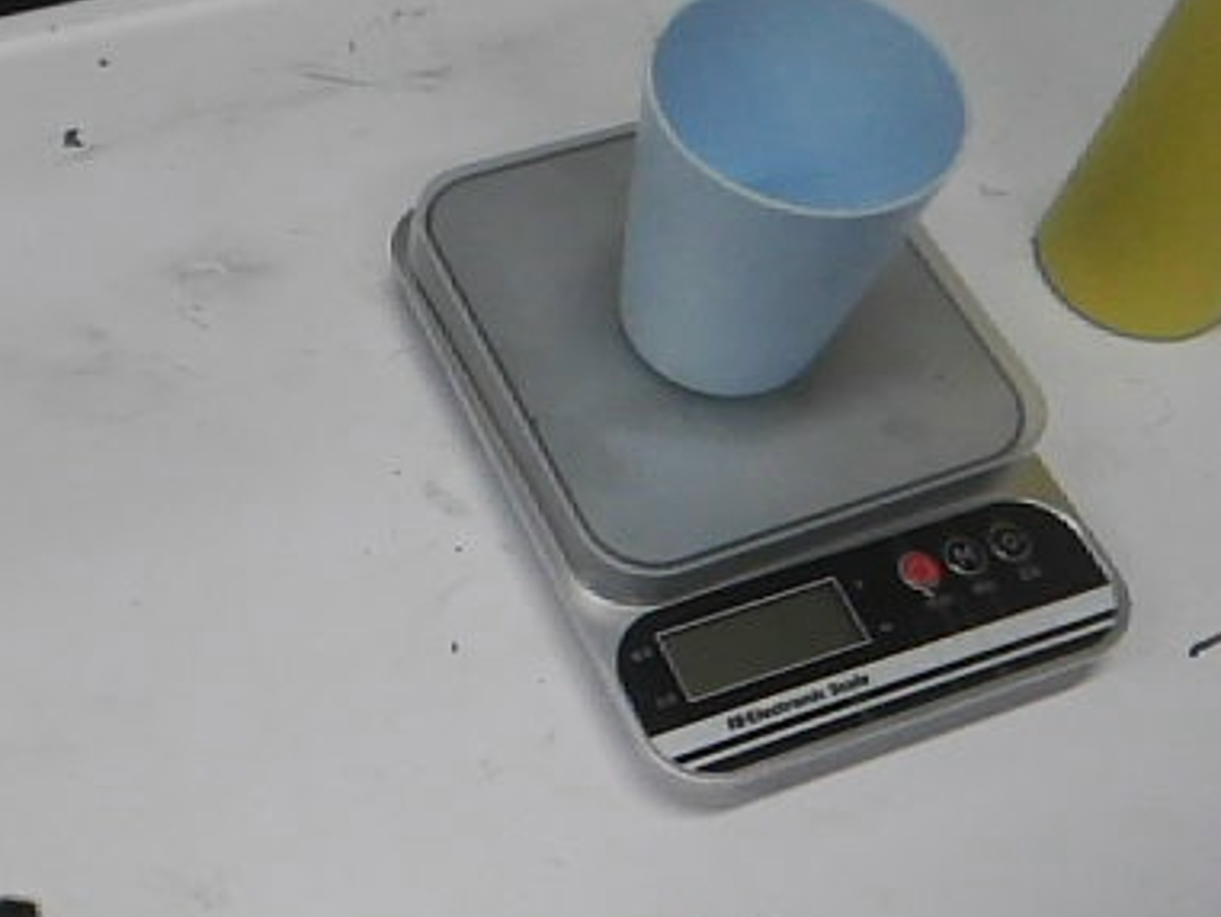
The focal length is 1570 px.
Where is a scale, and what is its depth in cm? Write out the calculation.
Location: (818, 572)
Endpoints: (532, 540), (982, 315)
Size in pixels = √((982 − 532)² + (540 − 315)²) = 503 px
Physical size ≈ 14.7 cm
Distance = focal length × physical size ÷ size in pixels = 1570 × 14.7 ÷ 503 = 45.9 cm
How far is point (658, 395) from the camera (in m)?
0.426
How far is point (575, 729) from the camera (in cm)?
41.8
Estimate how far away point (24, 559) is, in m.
0.431
